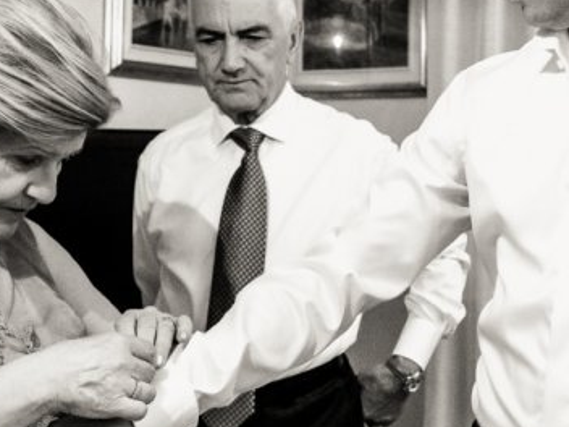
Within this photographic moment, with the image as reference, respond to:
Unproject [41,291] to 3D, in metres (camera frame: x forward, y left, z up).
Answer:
(1.65, 0.36, -0.12)

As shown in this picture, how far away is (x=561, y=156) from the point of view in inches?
60.0

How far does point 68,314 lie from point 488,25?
2.12 metres

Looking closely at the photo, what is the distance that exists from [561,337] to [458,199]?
380 mm

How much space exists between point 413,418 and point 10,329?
96.2 inches

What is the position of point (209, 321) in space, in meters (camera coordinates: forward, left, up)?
(2.48, 0.17, -0.24)

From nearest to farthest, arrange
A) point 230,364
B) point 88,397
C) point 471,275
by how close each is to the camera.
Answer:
point 88,397
point 230,364
point 471,275

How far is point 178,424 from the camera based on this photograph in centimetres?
155

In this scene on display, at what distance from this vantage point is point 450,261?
2.74 m

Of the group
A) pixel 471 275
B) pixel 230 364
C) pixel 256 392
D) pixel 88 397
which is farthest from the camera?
pixel 471 275

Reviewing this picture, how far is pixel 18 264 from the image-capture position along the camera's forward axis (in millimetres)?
1652

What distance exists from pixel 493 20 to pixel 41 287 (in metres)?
2.13

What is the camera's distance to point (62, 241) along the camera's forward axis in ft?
9.02

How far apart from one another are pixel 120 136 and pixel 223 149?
0.49 meters

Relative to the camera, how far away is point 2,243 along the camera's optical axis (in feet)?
5.44

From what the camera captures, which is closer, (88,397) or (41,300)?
(88,397)

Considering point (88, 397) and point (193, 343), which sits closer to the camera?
point (88, 397)

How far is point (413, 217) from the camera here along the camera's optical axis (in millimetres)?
1774

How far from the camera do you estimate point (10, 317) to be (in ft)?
5.14

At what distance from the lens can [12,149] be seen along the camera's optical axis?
1.47m

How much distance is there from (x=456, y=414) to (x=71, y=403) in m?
2.30

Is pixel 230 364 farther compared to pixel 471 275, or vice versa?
pixel 471 275

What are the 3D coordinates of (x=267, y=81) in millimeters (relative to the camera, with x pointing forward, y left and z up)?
(2600, 39, 314)
